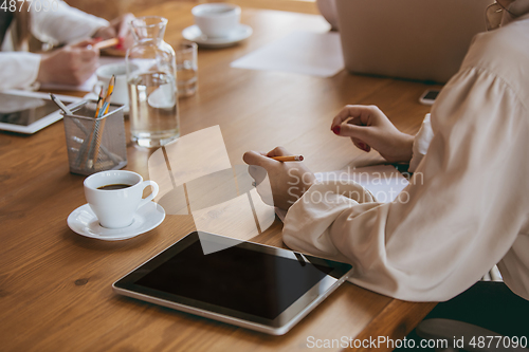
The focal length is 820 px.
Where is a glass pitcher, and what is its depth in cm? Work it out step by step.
Pixel: (151, 85)
Edge pixels: (148, 16), (156, 146)
Size in the image = √((156 − 148)² + (146 − 16)²) = 130 px
True size ≈ 21.7 cm
Depth = focal length × true size ÷ size in the image = 820 × 21.7 ÷ 130 = 136.9 cm
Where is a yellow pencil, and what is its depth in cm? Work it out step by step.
Pixel: (104, 119)
Edge pixels: (90, 167), (113, 75)
Size in the image = √((113 − 90)² + (167 − 75)²) = 95 px
True size ≈ 14.2 cm
Depth = focal length × true size ÷ size in the image = 820 × 14.2 ÷ 95 = 122.6 cm
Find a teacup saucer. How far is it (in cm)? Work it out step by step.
Pixel: (101, 233)
Edge pixels: (68, 225), (164, 218)
Size in the image = √((164 − 68)² + (225 − 218)²) = 96 px
True size ≈ 13.0 cm
Depth = focal length × true size ÷ size in the image = 820 × 13.0 ÷ 96 = 111.0 cm
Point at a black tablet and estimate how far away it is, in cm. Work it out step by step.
Pixel: (235, 282)
Edge pixels: (114, 282), (336, 286)
Size in the image = √((336 − 114)² + (286 − 282)²) = 222 px
True size ≈ 26.6 cm
Depth = focal length × true size ÷ size in the image = 820 × 26.6 ÷ 222 = 98.3 cm
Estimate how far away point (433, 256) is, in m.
0.961
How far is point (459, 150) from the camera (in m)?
0.929
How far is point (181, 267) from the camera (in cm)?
100.7
